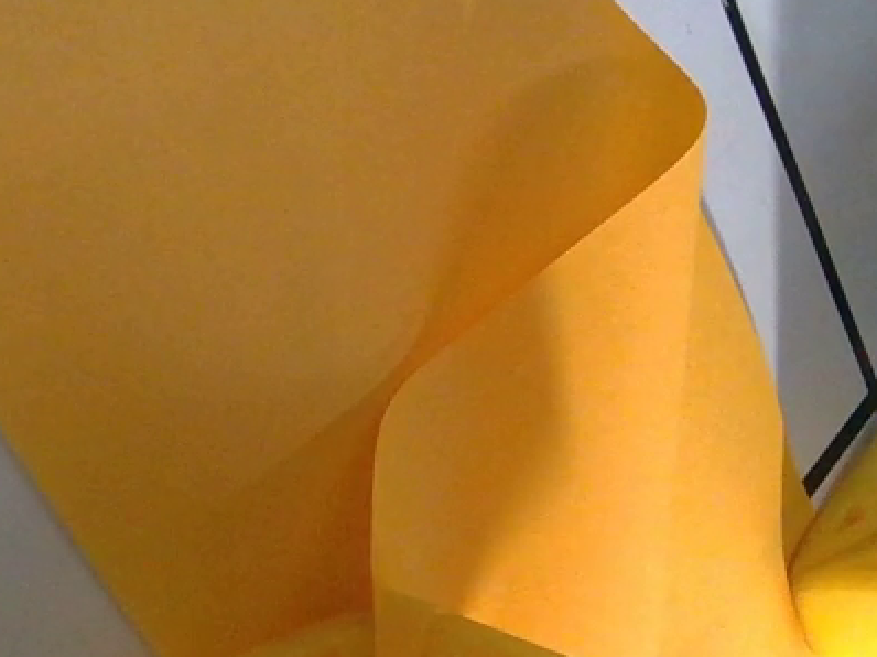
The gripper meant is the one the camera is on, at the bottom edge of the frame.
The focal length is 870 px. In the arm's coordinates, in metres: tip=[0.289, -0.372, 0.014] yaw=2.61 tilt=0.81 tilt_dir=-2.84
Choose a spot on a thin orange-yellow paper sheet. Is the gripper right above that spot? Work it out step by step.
Thin orange-yellow paper sheet: at (250, 128)
Spot straight below the gripper: (374, 646)
Gap right in the image ≈ -0.016 m
Gap up in the image ≈ 0.055 m
Image right, in the arm's axes = (cos(yaw), sin(yaw)) = (cos(2.61), sin(2.61)) = (-0.862, 0.507)
Image up, in the arm's axes = (-sin(yaw), cos(yaw)) = (-0.507, -0.862)
Move = gap right × image right + gap up × image up = -0.016 × (-0.862, 0.507) + 0.055 × (-0.507, -0.862) = (-0.014, -0.056) m
Goal = tip + move = (0.289, -0.372) + (-0.014, -0.056) = (0.275, -0.428) m
Length of the move = √((-0.014)² + (-0.056)²) = 0.058 m
Lined up (within 0.02 m)? 0.058 ≥ 0.02, so no
